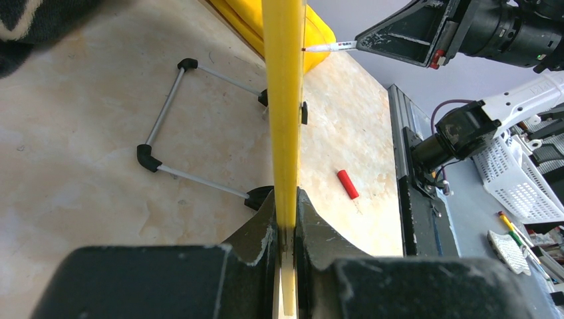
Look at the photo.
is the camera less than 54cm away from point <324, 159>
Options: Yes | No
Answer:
Yes
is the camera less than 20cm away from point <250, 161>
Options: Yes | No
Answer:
No
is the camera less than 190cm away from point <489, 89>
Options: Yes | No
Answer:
Yes
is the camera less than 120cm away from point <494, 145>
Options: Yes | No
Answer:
Yes
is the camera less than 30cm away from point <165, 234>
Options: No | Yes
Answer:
Yes
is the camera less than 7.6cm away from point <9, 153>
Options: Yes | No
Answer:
No
